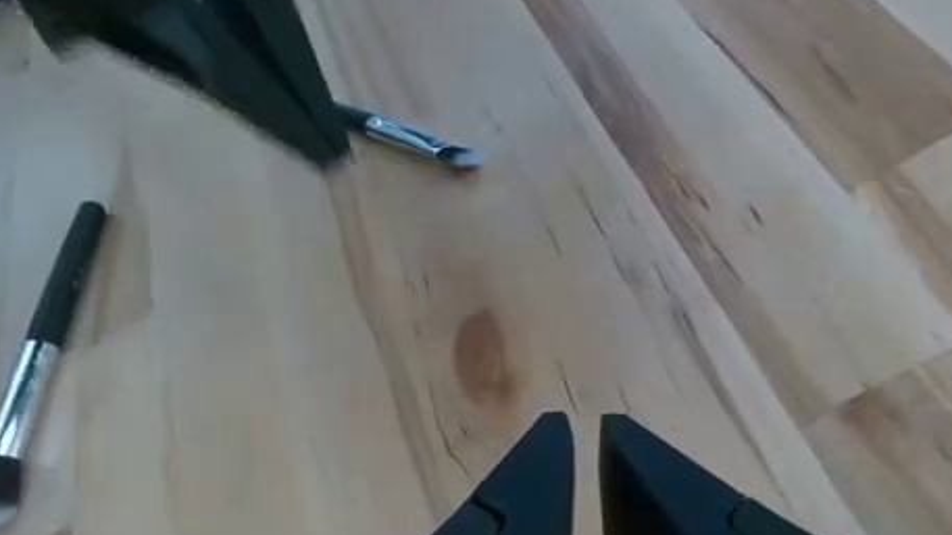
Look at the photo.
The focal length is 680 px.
Seen from the wrist camera, if the arm fetches the black handle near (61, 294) and brings it back to the gripper's starting point, is the trip back a move to the left?
Answer: no
A crop window starts centred on the image; to bring it closer to the black handle, should it slide left or right?
Answer: left
Which direction, left or right, do you sweep the silver ferrule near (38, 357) to get it farther from the gripper, as the camera sees it?
Answer: left
Would a rightward sideways sweep of the gripper, in the camera's view, be the direction that could clip the silver ferrule?
Answer: no
